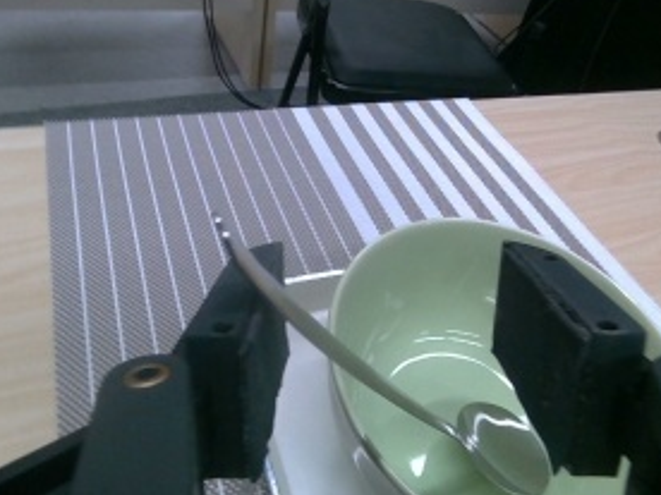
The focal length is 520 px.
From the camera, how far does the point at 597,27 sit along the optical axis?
1391mm

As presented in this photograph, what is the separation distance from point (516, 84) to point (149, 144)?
88.5cm

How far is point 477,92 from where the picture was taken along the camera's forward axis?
0.975m

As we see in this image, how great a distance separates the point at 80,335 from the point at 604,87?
1.602m

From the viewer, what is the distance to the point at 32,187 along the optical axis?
10.62 inches

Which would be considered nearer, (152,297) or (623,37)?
(152,297)

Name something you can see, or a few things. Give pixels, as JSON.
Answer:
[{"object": "spoon", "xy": [398, 395]}]

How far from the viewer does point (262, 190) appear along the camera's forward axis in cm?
29.8

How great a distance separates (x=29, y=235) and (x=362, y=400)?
17.3 cm

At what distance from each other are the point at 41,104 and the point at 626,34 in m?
1.539

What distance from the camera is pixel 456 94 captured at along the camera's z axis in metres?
0.964

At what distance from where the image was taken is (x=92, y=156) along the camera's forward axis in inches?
11.56

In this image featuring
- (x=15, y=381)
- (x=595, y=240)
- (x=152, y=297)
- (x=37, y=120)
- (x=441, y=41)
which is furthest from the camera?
(x=37, y=120)

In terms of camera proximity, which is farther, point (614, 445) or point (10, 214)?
point (10, 214)

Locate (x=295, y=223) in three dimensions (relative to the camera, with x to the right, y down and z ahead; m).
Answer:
(-0.019, -0.013, 0.284)

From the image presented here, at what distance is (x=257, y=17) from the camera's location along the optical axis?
140.9 centimetres

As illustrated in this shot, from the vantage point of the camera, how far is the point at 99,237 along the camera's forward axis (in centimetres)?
25.4

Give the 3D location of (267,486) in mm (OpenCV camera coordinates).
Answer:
(-23, 87, 188)
